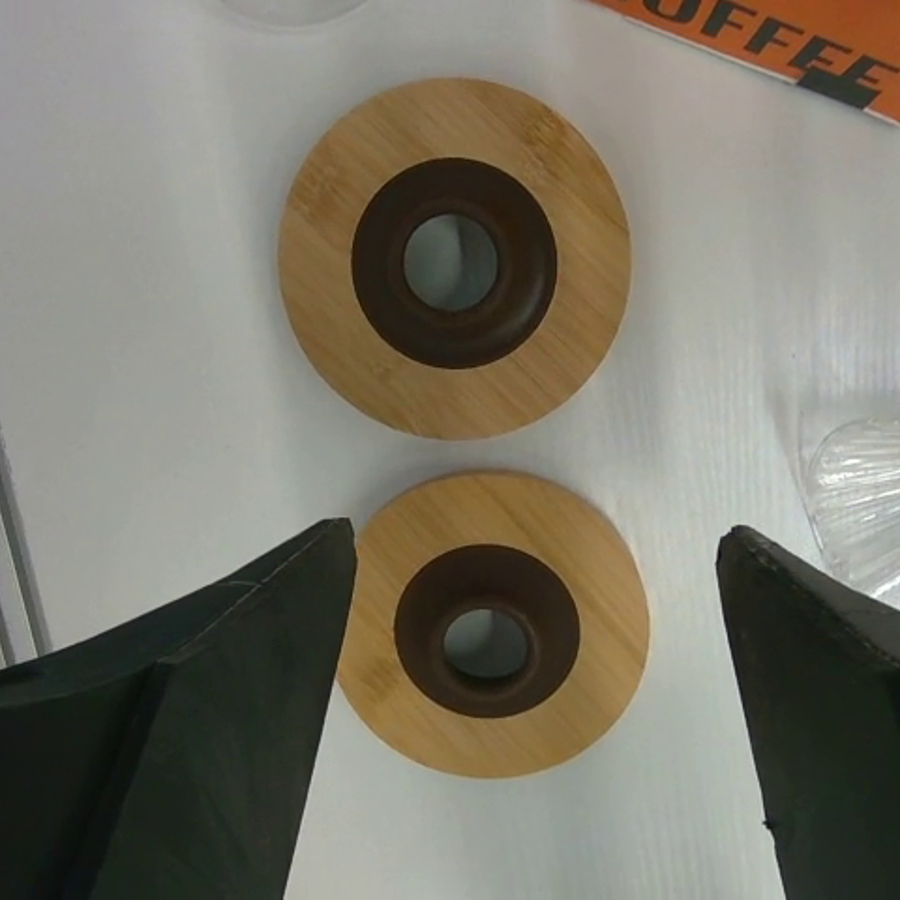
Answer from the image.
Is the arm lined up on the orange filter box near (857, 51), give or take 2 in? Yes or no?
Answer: no
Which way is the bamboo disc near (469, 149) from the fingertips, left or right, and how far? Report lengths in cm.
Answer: left by 2.1 cm
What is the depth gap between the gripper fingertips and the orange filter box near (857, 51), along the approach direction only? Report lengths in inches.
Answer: 5.7 in
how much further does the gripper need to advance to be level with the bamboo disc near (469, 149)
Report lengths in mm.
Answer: 149 mm
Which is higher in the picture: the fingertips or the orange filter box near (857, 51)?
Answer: the orange filter box near (857, 51)
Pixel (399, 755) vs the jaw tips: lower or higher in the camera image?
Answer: lower
